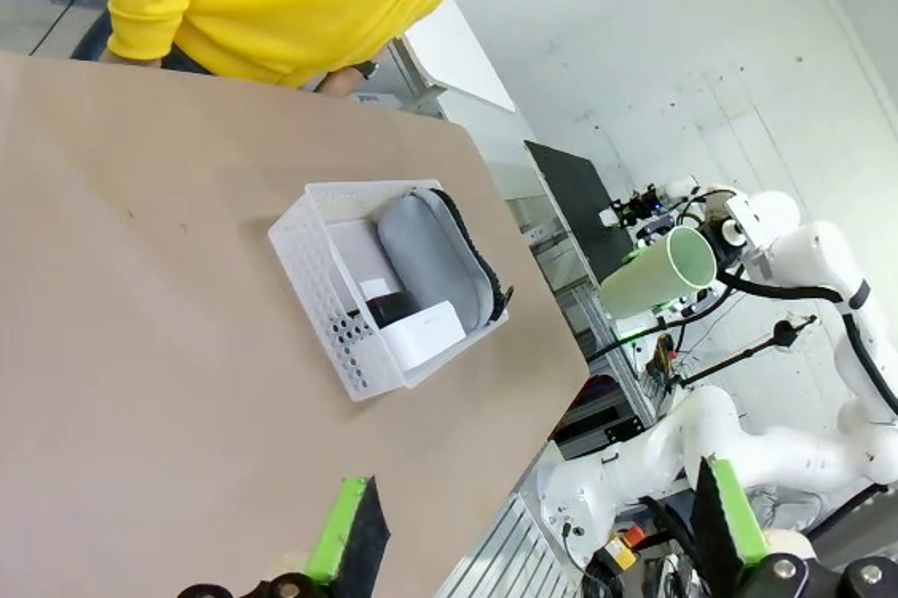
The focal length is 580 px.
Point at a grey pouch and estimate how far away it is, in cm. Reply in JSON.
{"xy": [436, 259], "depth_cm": 70.0}
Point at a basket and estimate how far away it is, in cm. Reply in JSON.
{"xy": [326, 241], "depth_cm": 51.1}
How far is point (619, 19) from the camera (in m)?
2.708
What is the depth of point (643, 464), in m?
0.989
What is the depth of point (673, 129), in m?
2.761
